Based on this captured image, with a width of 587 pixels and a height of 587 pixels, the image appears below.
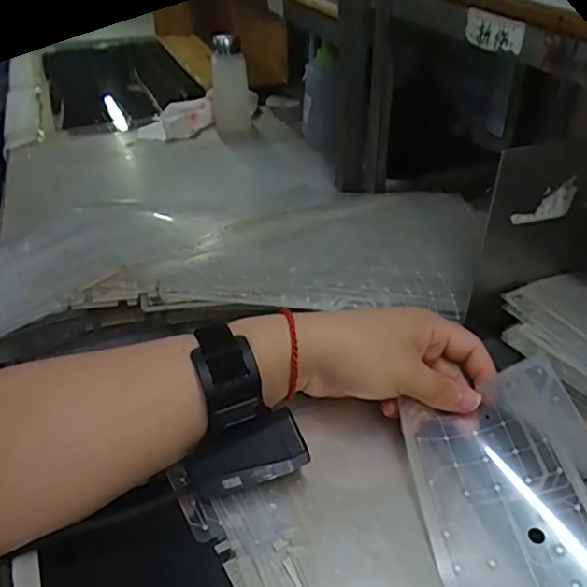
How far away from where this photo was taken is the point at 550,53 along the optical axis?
1.206ft

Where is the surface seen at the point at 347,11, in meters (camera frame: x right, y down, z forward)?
(0.056, -0.292, 0.587)

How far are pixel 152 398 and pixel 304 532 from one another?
118mm

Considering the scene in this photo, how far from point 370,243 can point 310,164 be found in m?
0.353

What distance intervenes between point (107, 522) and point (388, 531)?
16.2 centimetres

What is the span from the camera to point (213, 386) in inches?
13.57

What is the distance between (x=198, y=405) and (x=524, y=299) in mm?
267

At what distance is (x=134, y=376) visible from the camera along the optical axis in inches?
13.15

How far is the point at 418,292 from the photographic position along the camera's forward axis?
46.7 cm

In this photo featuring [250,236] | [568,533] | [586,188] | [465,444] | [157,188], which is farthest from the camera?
[157,188]

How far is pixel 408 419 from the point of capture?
0.376 meters

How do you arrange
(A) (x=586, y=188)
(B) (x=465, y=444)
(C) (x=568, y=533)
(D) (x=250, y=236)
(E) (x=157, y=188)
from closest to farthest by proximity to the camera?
(C) (x=568, y=533) → (B) (x=465, y=444) → (A) (x=586, y=188) → (D) (x=250, y=236) → (E) (x=157, y=188)

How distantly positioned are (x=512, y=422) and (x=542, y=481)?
3.9 centimetres

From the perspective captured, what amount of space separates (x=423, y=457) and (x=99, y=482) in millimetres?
199

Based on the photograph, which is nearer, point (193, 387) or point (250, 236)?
point (193, 387)

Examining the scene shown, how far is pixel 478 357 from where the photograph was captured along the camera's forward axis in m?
0.387

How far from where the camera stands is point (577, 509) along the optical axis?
32.2 cm

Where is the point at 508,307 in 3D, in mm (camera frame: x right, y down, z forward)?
(172, 12, 453)

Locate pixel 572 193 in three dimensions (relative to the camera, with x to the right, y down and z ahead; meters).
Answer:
(0.211, -0.075, 0.429)

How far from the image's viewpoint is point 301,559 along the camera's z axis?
31.9 centimetres

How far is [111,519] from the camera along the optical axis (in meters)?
0.327

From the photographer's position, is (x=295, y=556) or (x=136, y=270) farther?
(x=136, y=270)

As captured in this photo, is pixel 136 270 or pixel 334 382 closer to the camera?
pixel 334 382
